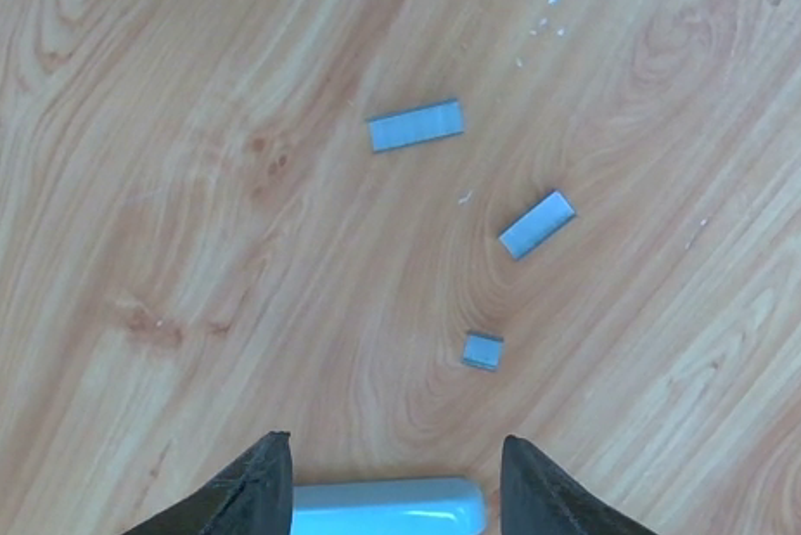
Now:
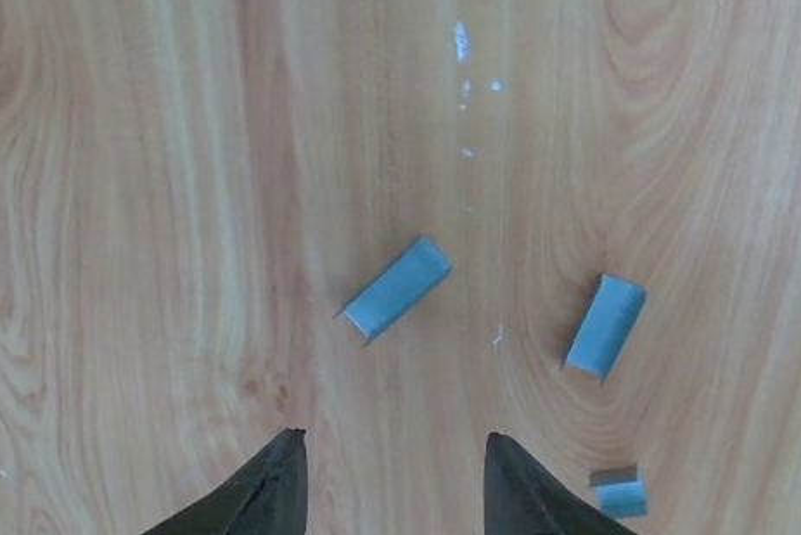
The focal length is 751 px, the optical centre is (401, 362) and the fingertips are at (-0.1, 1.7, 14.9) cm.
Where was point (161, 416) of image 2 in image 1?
[164, 131]
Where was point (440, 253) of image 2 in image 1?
[461, 118]
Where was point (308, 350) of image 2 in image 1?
[324, 139]
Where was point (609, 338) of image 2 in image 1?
[536, 236]
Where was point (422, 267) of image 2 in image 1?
[444, 122]
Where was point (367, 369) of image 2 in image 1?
[358, 175]
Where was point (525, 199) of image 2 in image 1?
[536, 114]
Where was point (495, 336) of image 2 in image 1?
[463, 197]
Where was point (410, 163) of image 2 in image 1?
[479, 49]
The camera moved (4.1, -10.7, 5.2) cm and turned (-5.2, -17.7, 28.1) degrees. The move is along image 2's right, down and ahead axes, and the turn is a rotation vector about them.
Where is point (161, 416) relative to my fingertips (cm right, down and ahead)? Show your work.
Match in image 1: (164, 131)
Lens distortion: small
Corrected for the turn = (164, 131) rotated by (5.2, 17.7, -28.1) degrees = (300, 155)
Parallax in y = 155 − 416 = -261 px
Pixels from centre = 155 − 362 = -207 px
Depth = (focal length × move down − pixels from centre × move ahead) ÷ parallax = (751 × (-10.7) − (-207) × 5.2) ÷ (-261) = (-8035.7 − (-1076.4)) ÷ (-261) = -6959.3 ÷ (-261) = 26.7 cm
Right of the camera = (x − centre x) × depth ÷ focal length = (161 − 401) × 26.7 ÷ 751 = -8.5 cm
Down from the camera = (y − centre y) × depth ÷ focal length = (416 − 362) × 26.7 ÷ 751 = 1.9 cm
From the fingertips = (right, down, depth) − fingertips = (-8.5, 1.9, 26.7) − (-0.1, 1.7, 14.9) = (-8.4, 0.2, 11.8) cm
Between the fingers? no
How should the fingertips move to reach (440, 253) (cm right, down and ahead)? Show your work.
Match in image 1: (461, 118)
Lens distortion: small
Corrected for the turn = (461, 118) rotated by (5.2, 17.7, -28.1) degrees = (549, -30)
Parallax in y = -30 − 253 = -283 px
Pixels from centre = -30 − 362 = -392 px
Depth = (focal length × move down − pixels from centre × move ahead) ÷ parallax = (751 × (-10.7) − (-392) × 5.2) ÷ (-283) = (-8035.7 − (-2038.4)) ÷ (-283) = -5997.3 ÷ (-283) = 21.2 cm
Right of the camera = (x − centre x) × depth ÷ focal length = (440 − 401) × 21.2 ÷ 751 = 1.1 cm
Down from the camera = (y − centre y) × depth ÷ focal length = (253 − 362) × 21.2 ÷ 751 = -3.1 cm
From the fingertips = (right, down, depth) − fingertips = (1.1, -3.1, 21.2) − (-0.1, 1.7, 14.9) = (1.2, -4.8, 6.3) cm
Between the fingers? no
